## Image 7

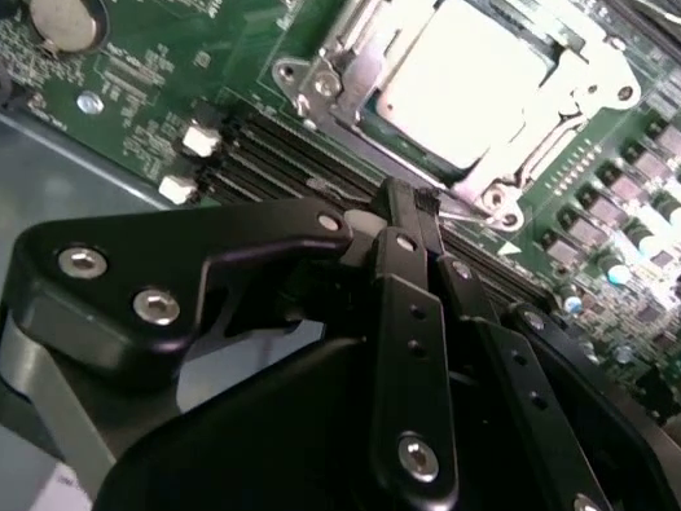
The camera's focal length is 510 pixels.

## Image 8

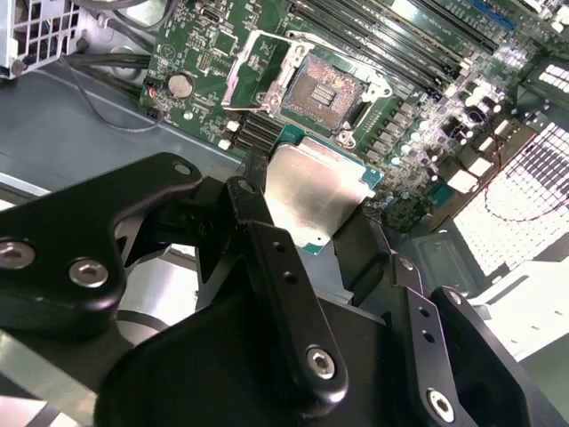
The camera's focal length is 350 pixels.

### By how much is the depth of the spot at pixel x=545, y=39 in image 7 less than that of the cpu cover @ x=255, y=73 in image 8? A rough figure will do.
15 cm

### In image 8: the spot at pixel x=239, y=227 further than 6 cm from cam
yes

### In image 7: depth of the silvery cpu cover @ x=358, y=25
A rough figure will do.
15 cm

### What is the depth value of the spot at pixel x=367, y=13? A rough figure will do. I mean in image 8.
27 cm

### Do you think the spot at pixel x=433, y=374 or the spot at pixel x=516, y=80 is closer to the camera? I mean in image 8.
the spot at pixel x=433, y=374

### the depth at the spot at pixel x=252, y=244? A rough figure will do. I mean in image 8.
9 cm

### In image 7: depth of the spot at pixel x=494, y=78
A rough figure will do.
15 cm

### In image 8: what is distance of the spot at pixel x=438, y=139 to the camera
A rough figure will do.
33 cm

